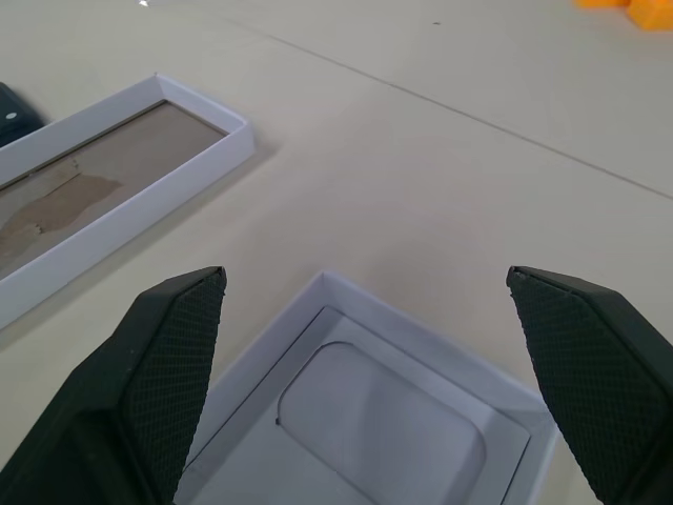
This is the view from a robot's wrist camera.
(1) Nearer to camera: the spot at pixel column 167, row 215, or the spot at pixel column 572, row 325?
Solution: The spot at pixel column 572, row 325
(2) Give the depth of the spot at pixel column 592, row 311 relative to the camera.
Solution: 0.070 meters
(3) the camera and the spot at pixel column 288, row 430 less than 0.09 meters apart? Answer yes or no.
Solution: No
(4) what depth is the spot at pixel column 352, row 348 at
Solution: 0.155 meters
(5) Can you tell how far the spot at pixel column 430, row 486 is from the camera?
Solution: 0.128 meters
(6) Work out how far the spot at pixel column 439, row 87 is from the camera's viewpoint.
Solution: 0.249 meters
